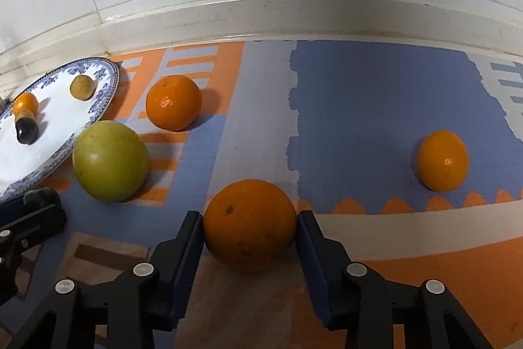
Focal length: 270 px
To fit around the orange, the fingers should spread 3.9 centimetres.
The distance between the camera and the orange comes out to 10.0 centimetres.
